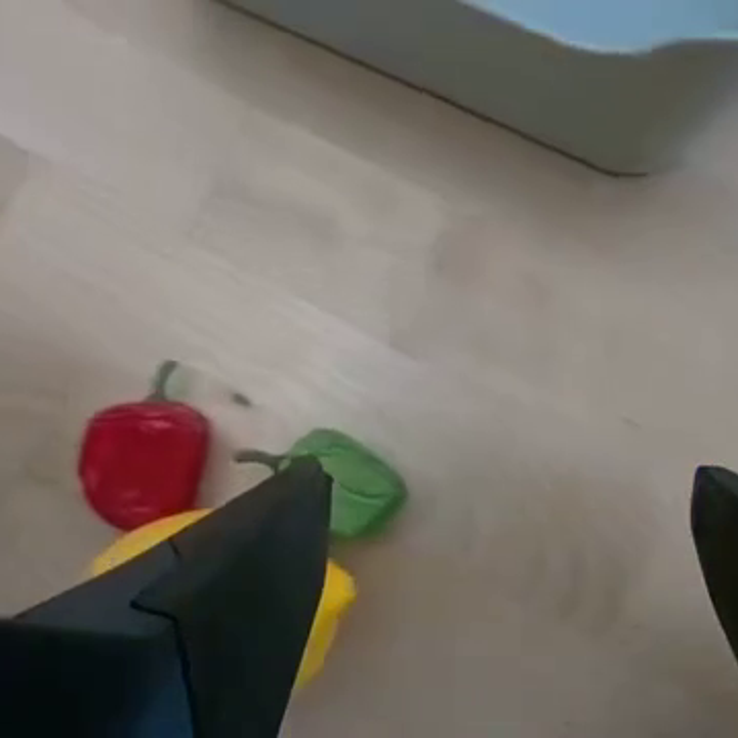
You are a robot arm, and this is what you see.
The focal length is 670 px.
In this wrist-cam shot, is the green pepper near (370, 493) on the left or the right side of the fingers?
Left for the green pepper near (370, 493).
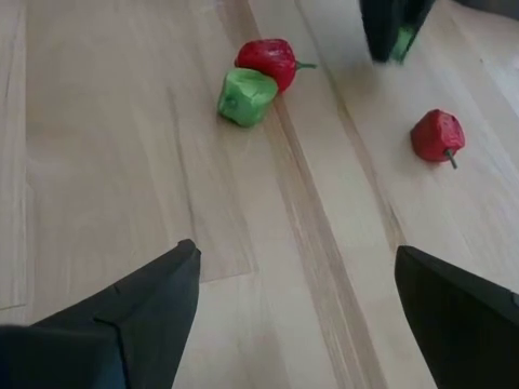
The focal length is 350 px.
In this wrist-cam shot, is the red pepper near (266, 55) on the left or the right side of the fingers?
Left for the red pepper near (266, 55).
